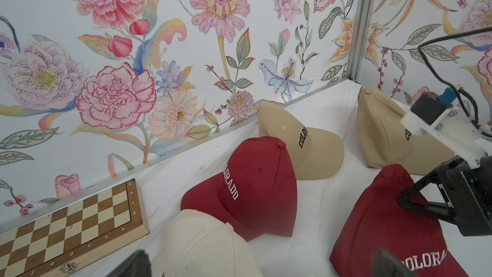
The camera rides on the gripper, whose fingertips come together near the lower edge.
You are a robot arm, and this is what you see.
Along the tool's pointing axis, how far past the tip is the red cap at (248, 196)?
Something like 23.2cm.

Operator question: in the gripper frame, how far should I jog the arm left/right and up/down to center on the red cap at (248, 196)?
Go 2.2cm to the left and 16.8cm down.

